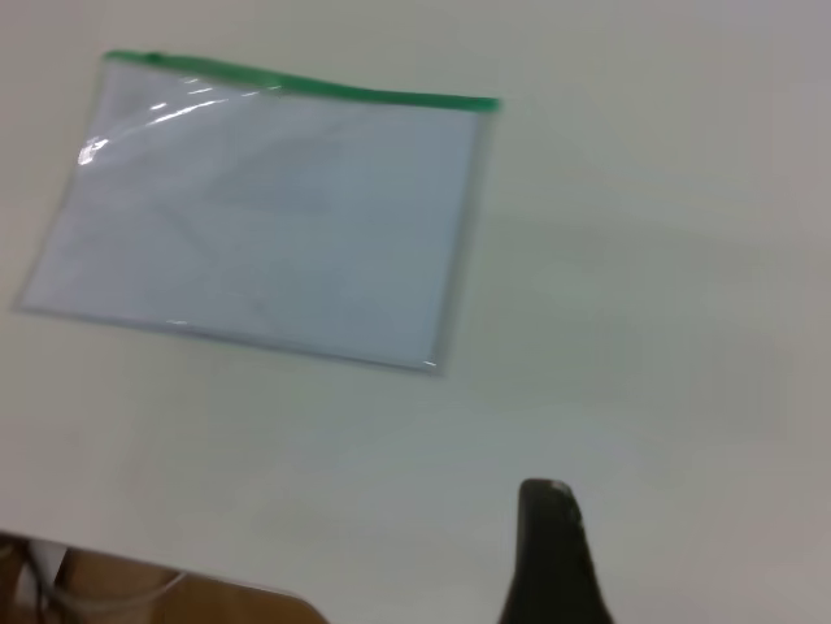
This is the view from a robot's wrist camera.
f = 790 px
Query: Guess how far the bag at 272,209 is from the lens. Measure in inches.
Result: 23 in
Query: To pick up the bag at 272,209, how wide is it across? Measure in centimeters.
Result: 31 cm
